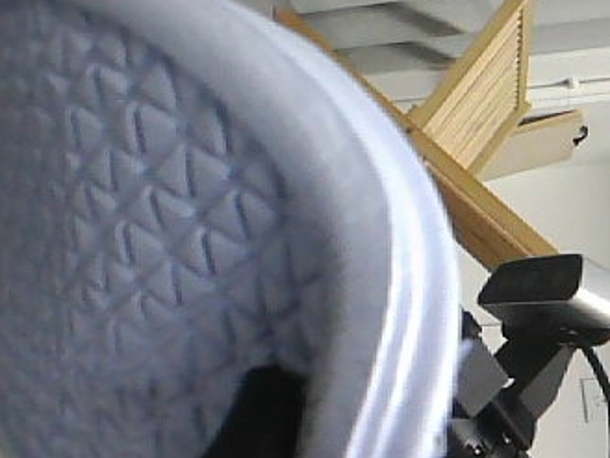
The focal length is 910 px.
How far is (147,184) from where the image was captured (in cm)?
13.1

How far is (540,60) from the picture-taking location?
129.5cm

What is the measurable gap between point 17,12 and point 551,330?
29.4 centimetres

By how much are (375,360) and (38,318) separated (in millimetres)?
90

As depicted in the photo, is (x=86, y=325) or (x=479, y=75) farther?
(x=479, y=75)

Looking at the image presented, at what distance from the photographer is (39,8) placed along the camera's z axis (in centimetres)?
14.1

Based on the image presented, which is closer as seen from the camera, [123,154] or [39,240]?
[123,154]

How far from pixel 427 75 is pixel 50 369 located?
1.226 metres

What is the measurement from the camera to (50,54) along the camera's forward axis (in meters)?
0.141

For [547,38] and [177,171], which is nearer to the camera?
[177,171]

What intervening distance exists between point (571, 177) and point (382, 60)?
2.608 ft

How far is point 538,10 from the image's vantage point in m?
1.132

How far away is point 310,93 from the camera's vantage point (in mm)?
107

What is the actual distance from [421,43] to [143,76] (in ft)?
3.776

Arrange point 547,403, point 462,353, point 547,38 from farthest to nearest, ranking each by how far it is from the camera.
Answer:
point 547,38
point 547,403
point 462,353

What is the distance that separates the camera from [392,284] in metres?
0.094

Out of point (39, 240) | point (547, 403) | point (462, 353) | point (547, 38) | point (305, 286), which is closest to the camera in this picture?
point (305, 286)

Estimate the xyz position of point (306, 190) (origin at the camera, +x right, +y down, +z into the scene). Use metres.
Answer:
(0.000, -0.004, 0.103)

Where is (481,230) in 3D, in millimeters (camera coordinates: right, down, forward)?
(188, 2, 967)

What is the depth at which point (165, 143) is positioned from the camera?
0.416 ft

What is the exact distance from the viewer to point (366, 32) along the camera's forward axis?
3.963ft

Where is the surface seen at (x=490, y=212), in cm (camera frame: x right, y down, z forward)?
(17.9, -1.6, 87.5)

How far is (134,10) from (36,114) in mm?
32
